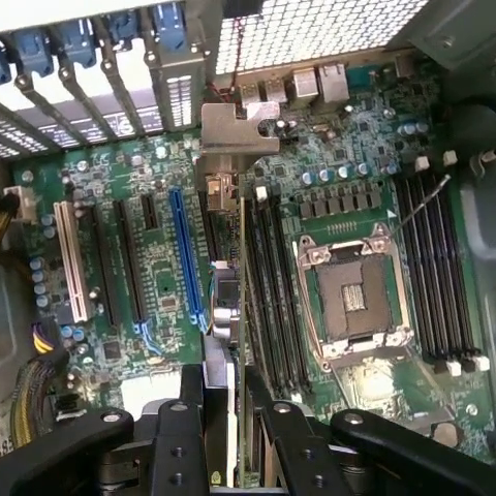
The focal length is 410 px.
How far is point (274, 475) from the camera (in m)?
0.087
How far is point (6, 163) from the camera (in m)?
0.299
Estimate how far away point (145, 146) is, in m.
0.298
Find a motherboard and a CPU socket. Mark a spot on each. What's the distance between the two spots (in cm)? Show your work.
Motherboard: at (362, 317), depth ≈ 29.6 cm
CPU socket: at (343, 276), depth ≈ 29.5 cm
Gap across the image ≈ 3.3 cm
Depth gap = 29.6 − 29.5 = 0.1 cm
Straight-line distance = √(gap across the image² + depth gap²) = √(3.3² + 0.1²) = 3.3 cm
